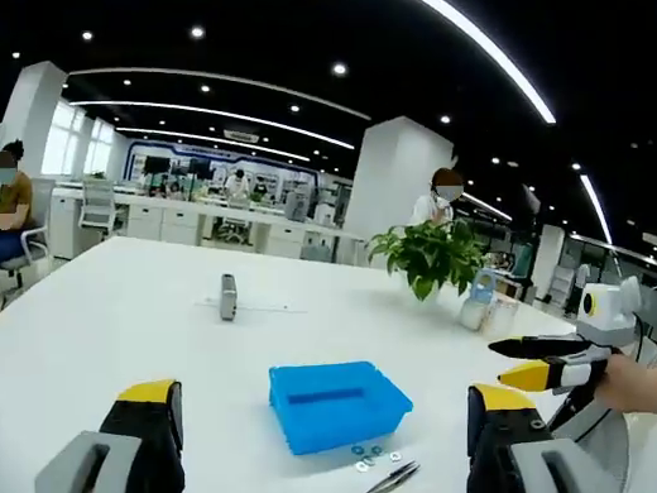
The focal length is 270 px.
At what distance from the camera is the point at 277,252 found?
112.72 inches

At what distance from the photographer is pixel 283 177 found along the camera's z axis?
210.50 inches

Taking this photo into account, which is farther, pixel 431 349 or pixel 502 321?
pixel 502 321

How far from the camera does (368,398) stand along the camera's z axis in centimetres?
36.3

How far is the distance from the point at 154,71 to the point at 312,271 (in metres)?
3.94

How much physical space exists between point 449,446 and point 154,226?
281.4 centimetres

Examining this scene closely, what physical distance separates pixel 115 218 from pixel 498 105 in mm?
4370

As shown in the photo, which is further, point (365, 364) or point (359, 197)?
point (359, 197)

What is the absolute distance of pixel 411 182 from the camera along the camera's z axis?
10.390ft

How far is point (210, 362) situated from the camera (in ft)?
1.21

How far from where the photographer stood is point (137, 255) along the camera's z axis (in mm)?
735

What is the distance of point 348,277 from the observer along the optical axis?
1.12 m

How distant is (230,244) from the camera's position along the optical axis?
4.74m

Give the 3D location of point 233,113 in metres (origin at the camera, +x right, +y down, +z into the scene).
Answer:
(-1.766, -2.494, 4.289)

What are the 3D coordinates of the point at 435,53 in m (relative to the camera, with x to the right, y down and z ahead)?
(0.992, -1.819, 1.868)

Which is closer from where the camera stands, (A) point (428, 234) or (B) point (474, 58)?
(A) point (428, 234)

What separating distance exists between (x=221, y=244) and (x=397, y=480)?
4899 millimetres

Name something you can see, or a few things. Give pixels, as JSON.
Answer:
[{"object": "white table", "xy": [100, 334]}]
